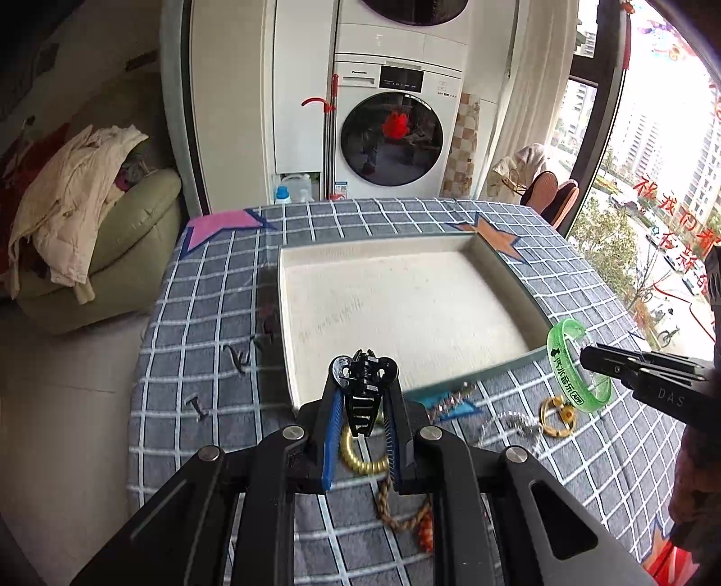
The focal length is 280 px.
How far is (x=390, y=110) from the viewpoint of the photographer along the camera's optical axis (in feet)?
3.307

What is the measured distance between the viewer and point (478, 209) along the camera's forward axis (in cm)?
51.4

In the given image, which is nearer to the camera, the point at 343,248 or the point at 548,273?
the point at 343,248

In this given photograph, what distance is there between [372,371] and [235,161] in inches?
40.91

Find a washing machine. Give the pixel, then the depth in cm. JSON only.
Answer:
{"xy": [397, 130], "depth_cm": 108.5}

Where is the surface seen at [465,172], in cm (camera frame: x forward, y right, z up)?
(133.4, 56.3, 75.2)

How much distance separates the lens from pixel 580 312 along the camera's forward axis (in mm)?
342

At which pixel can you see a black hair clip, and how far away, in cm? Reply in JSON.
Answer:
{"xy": [362, 376], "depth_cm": 11.0}

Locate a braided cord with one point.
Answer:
(397, 514)

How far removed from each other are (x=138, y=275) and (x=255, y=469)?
981 millimetres

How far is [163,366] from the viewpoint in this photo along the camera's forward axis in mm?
239

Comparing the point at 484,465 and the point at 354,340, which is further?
the point at 354,340

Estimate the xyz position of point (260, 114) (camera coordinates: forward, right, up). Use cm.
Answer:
(73.3, -35.2, 66.1)

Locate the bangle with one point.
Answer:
[561,360]

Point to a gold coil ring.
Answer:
(358, 463)

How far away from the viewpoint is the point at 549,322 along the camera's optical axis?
27.5 cm

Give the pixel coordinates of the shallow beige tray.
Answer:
(289,316)

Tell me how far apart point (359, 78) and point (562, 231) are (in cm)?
115.6

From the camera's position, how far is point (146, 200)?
0.629m

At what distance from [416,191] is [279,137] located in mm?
742

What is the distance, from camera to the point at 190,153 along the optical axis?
2.524ft

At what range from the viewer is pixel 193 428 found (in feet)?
0.667

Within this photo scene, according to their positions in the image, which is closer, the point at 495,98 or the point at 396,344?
the point at 396,344
